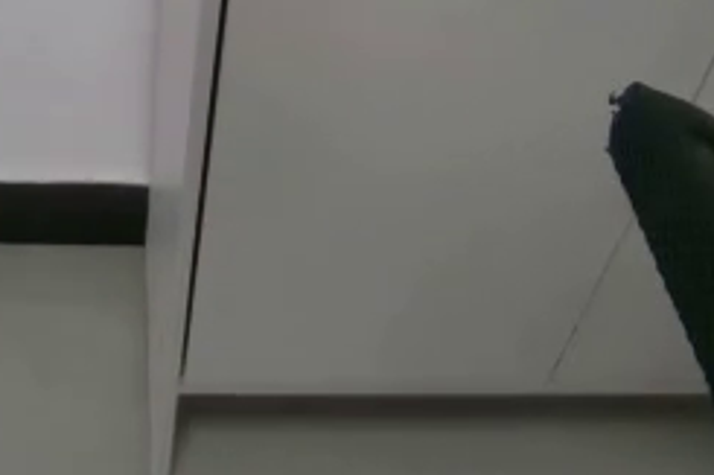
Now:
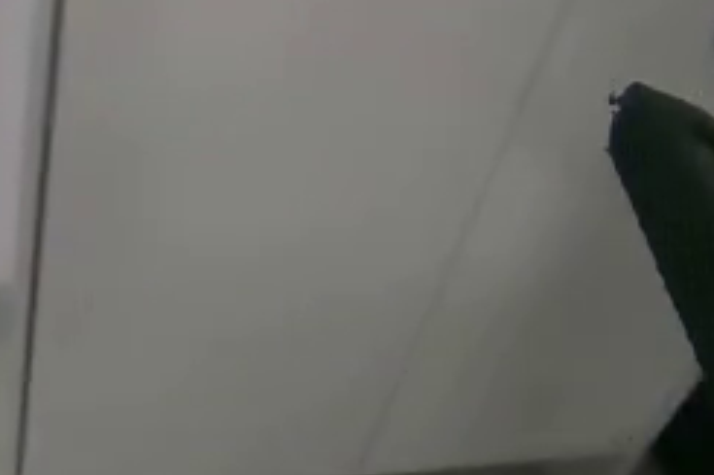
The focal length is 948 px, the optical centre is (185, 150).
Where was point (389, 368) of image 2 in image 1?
[585, 266]
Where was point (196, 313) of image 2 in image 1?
[378, 179]
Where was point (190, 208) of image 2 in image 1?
[379, 49]
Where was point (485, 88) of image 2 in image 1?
out of view
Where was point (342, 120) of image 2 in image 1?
out of view
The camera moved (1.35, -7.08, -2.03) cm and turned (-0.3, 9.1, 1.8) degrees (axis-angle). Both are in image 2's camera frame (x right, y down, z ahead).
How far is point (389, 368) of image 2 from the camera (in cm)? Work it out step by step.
Same point in image 1: (585, 266)
Lens distortion: small
Corrected for the turn = (585, 266) rotated by (0.3, -9.1, -1.8) degrees = (420, 245)
Disparity in y = 245 - 368 = -123 px
Pixels from centre = 245 - 150 = 95 px
Depth = (focal length * move down - pixels from centre * move ahead) / disparity = (948 * (-7.08) - 95 * (-2.03)) / (-123) = (-6711.84 - (-192.85)) / (-123) = -6518.99 / (-123) = 53.0 cm
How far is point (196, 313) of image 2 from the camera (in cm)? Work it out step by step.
Same point in image 1: (378, 179)
Lens distortion: small
Corrected for the turn = (378, 179) rotated by (0.3, -9.1, -1.8) degrees = (226, 170)
Disparity in y = 170 - 313 = -143 px
Pixels from centre = 170 - 150 = 20 px
Depth = (focal length * move down - pixels from centre * move ahead) / disparity = (948 * (-7.08) - 20 * (-2.03)) / (-143) = (-6711.84 - (-40.6)) / (-143) = -6671.24 / (-143) = 46.7 cm
